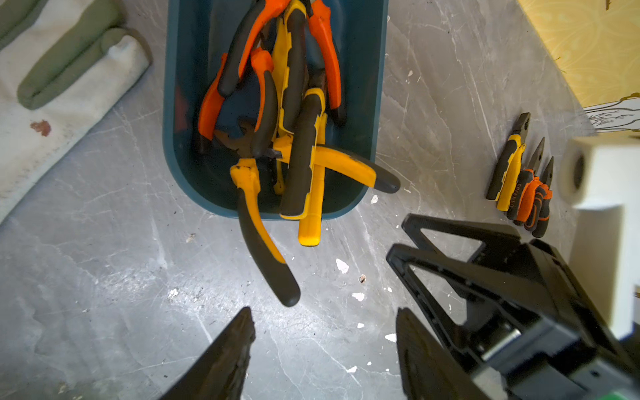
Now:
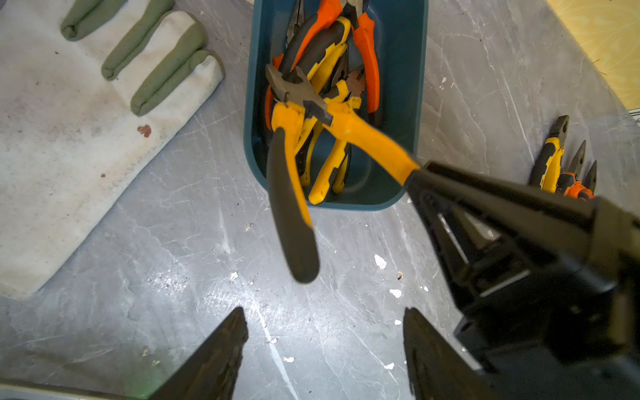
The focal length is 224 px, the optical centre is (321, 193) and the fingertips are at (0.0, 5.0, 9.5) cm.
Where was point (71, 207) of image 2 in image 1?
out of view
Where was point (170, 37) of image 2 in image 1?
[70, 10]
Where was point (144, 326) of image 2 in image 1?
[59, 359]
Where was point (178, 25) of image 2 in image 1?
out of view
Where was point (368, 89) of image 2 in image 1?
[329, 84]
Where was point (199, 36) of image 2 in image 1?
[113, 11]
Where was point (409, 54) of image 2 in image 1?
[368, 45]
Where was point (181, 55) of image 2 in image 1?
[86, 34]
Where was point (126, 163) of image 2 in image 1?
[17, 168]
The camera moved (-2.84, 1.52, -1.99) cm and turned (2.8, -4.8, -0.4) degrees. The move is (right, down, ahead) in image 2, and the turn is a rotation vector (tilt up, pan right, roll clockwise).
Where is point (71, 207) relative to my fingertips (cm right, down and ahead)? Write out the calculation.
In image 1: out of view, so can't triangulate
Estimated depth ~ 18.2 cm
Right of the camera ~ -20.5 cm
Down from the camera ~ 1.1 cm
Offset = (right, down, depth) - fingertips = (-20.5, 1.1, 18.2) - (0.0, 5.0, 9.5) = (-20.5, -3.9, 8.7) cm
Between the fingers? no
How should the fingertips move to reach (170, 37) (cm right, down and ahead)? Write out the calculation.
In image 1: (70, 10)
Lens distortion: small
Without the rotation = (70, 10) rotated by (-2.8, 4.8, 0.4) degrees = (117, 40)
Disparity in x = 117 - 170 = -53 px
Pixels from centre = 117 - 321 = -204 px
Depth = (focal length * move right - pixels from centre * move ahead) / disparity = (224 * (-2.84) - (-204) * (-1.99)) / (-53) = (-636.16 - 405.96) / (-53) = -1042.12 / (-53) = 19.7 cm
Right of the camera ~ -13.5 cm
Down from the camera ~ -12.9 cm
Offset = (right, down, depth) - fingertips = (-13.5, -12.9, 19.7) - (0.0, 5.0, 9.5) = (-13.5, -17.9, 10.2) cm
Between the fingers? no
